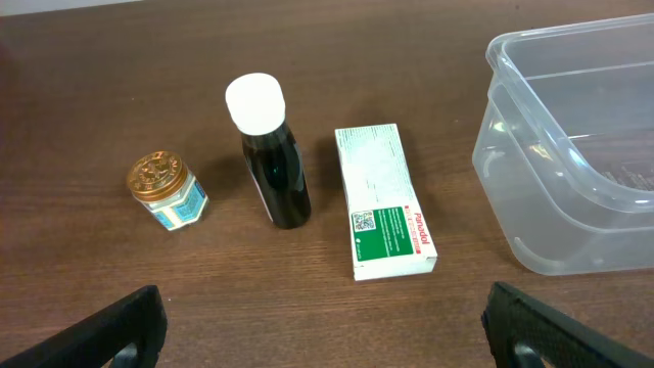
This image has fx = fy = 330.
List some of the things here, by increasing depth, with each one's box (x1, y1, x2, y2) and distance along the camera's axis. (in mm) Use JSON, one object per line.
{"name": "clear plastic container", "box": [473, 14, 654, 275], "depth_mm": 154}
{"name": "black bottle", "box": [226, 74, 311, 229], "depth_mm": 173}
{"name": "small glass jar", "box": [127, 151, 208, 231], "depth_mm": 224}

